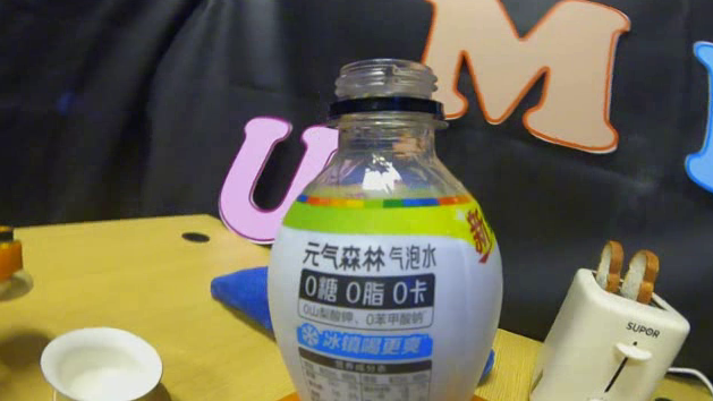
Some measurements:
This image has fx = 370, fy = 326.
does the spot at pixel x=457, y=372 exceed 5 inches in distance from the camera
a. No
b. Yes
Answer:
a
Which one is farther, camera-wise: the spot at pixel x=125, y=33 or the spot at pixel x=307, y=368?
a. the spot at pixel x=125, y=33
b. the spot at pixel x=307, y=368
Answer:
a
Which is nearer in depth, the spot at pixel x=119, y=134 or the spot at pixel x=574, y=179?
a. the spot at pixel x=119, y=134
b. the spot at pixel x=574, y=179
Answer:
b
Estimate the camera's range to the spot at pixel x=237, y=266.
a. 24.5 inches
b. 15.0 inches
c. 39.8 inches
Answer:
a
